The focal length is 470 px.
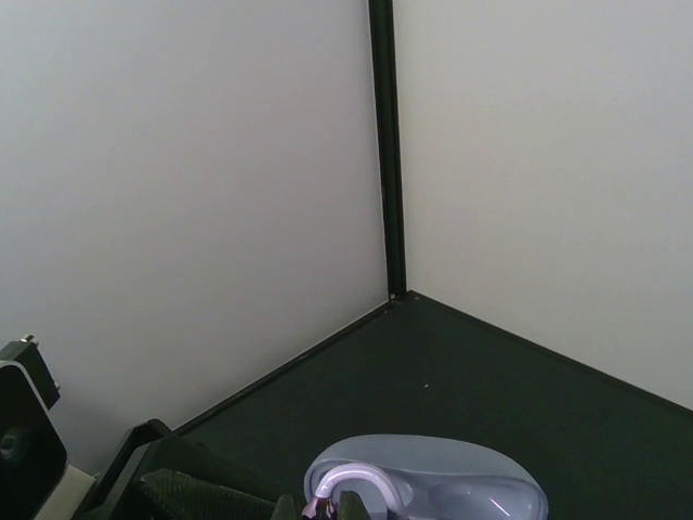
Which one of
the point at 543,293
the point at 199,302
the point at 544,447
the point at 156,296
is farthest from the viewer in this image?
the point at 543,293

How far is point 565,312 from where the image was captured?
29.57 inches

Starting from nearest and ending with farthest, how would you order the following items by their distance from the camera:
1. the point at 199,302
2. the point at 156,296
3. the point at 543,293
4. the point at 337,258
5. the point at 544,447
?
1. the point at 544,447
2. the point at 156,296
3. the point at 199,302
4. the point at 543,293
5. the point at 337,258

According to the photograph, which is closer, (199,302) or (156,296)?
(156,296)

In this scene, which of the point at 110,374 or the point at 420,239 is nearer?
the point at 110,374

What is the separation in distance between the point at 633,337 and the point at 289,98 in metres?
0.611

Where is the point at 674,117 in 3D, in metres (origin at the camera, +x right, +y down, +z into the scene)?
(0.369, -0.161, 0.556)

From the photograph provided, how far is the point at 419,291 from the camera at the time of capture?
3.250ft

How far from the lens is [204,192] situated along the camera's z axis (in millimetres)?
673

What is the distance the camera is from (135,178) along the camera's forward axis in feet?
1.971

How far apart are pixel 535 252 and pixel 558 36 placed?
307mm

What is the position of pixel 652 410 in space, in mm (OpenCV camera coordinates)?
(414, 204, 667)

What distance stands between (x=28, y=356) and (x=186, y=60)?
572mm

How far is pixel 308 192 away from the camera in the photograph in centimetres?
80.4

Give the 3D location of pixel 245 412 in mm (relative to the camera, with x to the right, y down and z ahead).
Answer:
(-158, 237, 717)

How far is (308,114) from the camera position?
0.761m

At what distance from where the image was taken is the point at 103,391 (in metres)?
0.647

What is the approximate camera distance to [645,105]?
0.571 m

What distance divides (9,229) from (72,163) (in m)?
0.106

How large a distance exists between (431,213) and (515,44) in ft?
1.046

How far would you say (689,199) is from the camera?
1.885 feet

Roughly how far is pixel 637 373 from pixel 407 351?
33.3 centimetres

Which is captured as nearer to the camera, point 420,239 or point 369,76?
point 369,76
